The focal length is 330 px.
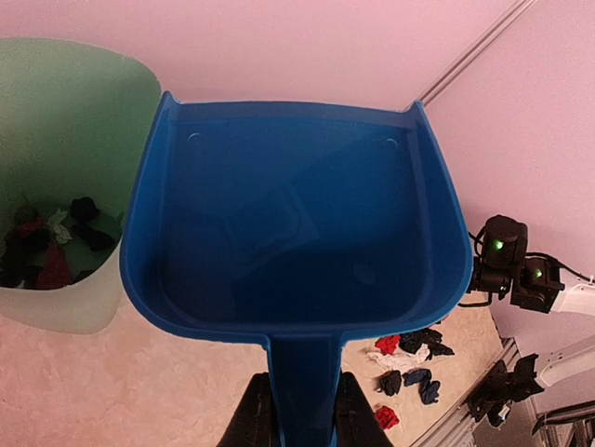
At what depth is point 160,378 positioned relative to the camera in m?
0.356

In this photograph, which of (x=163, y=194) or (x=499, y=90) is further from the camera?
(x=499, y=90)

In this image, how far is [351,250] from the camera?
0.122 metres

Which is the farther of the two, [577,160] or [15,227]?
[577,160]

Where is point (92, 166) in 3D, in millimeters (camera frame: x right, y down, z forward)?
(-242, -68, 330)

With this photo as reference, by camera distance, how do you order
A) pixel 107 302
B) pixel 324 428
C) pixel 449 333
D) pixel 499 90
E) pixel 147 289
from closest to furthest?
pixel 324 428 < pixel 147 289 < pixel 107 302 < pixel 449 333 < pixel 499 90

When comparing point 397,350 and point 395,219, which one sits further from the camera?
point 397,350

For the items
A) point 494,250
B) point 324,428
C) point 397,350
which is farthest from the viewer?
point 397,350

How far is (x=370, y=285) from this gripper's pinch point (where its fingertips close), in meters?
0.044

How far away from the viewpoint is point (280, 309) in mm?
111

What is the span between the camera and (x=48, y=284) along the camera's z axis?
0.320 meters

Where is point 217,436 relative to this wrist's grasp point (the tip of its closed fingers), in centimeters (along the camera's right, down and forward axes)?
(-10.6, 22.1, 25.8)

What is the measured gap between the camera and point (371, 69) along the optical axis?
69.5 cm

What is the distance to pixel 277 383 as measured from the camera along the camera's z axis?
0.075 metres

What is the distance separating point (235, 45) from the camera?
19.76 inches

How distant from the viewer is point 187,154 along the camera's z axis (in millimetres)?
134

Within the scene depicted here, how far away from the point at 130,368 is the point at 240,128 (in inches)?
13.83

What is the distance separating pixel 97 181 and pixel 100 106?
0.123 m

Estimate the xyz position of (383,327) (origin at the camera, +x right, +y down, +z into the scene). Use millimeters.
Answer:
(24, 29, 88)

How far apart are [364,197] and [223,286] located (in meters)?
0.065

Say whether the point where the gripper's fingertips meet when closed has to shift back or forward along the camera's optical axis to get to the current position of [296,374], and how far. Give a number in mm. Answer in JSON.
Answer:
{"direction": "back", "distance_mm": 17}

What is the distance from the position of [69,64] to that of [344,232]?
28.2 cm

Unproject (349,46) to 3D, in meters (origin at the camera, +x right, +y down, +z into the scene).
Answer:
(0.103, -0.363, 0.600)

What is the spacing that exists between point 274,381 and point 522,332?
956mm

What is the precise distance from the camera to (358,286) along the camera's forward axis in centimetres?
11.6

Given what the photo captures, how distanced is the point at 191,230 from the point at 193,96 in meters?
0.540

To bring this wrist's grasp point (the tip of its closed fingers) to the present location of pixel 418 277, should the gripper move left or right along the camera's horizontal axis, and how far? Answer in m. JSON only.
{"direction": "right", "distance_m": 0.044}
